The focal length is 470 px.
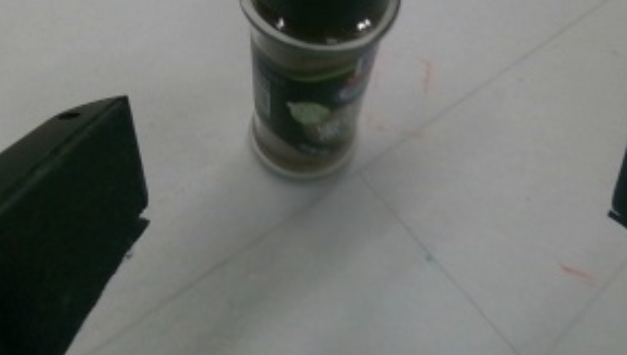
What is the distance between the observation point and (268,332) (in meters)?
0.15

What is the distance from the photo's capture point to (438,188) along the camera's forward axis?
7.17 inches

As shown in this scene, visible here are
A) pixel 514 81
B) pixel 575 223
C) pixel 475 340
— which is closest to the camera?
pixel 475 340

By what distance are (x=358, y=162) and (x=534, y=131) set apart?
0.263 ft

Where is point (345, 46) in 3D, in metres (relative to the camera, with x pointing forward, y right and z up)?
(0.116, 0.008, 0.032)

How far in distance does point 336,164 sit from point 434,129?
0.158ft

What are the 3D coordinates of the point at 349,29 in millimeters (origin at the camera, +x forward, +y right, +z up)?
(114, 9, 36)

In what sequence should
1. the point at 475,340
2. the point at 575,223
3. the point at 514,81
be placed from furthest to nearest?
1. the point at 514,81
2. the point at 575,223
3. the point at 475,340

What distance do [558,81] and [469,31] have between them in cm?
4.8

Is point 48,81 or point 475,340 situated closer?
point 475,340

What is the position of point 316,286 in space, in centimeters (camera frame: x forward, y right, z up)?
(16.2, 0.2, -3.7)

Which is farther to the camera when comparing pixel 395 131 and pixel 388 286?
pixel 395 131

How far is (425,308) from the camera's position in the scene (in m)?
0.16

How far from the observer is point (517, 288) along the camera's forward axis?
166 millimetres

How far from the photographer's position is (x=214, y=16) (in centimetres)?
21.5

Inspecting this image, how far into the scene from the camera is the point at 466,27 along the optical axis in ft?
0.73

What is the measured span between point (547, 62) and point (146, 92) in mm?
181

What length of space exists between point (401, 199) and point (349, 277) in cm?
3.7

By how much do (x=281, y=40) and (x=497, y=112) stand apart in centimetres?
12.3

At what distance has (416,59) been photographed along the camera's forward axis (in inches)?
8.33

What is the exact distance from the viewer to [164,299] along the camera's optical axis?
0.16m

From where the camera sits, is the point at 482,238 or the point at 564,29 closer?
the point at 482,238

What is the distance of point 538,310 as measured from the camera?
0.16m
